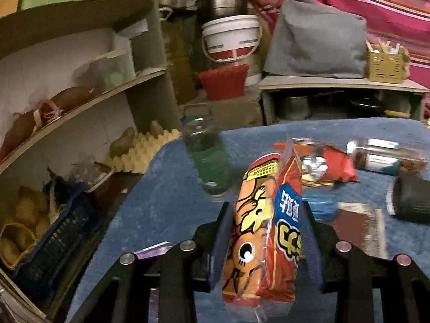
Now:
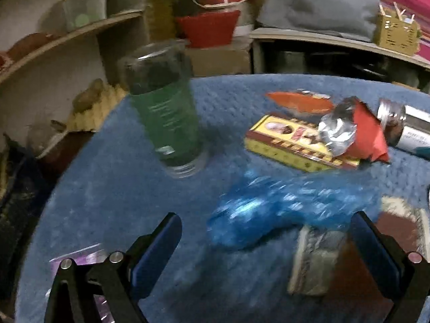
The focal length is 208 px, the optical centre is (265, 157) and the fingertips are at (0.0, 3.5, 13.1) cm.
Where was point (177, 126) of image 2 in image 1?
[219, 170]
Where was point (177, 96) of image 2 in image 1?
[217, 152]
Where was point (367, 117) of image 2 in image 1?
[336, 153]
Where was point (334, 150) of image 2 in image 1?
[315, 178]
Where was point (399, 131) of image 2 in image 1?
[365, 158]
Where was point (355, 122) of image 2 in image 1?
[327, 159]
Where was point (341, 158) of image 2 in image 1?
[319, 182]
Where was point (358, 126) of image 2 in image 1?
[328, 161]
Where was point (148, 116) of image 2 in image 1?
[201, 164]
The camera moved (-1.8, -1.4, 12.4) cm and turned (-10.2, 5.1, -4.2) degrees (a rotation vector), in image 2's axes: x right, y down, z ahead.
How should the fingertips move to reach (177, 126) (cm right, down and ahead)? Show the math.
Match in image 1: (219, 170)
Lens distortion: too large to triangulate
Estimated depth ≈ 16.6 cm
Right of the camera ≈ -7.5 cm
Down from the camera ≈ -2.6 cm
From the fingertips = (right, down, depth) − fingertips = (-7.5, -2.6, 16.6) − (0.0, 3.5, 13.1) = (-7.5, -6.1, 3.5) cm
Between the fingers? no
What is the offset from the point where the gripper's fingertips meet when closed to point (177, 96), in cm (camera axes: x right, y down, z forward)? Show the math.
Match in image 1: (217, 152)
Lens distortion: too large to triangulate
Estimated depth ≈ 15.1 cm
Right of the camera ≈ -7.0 cm
Down from the camera ≈ -4.9 cm
From the fingertips = (right, down, depth) − fingertips = (-7.0, -4.9, 15.1) − (0.0, 3.5, 13.1) = (-7.0, -8.4, 2.0) cm
Between the fingers? no
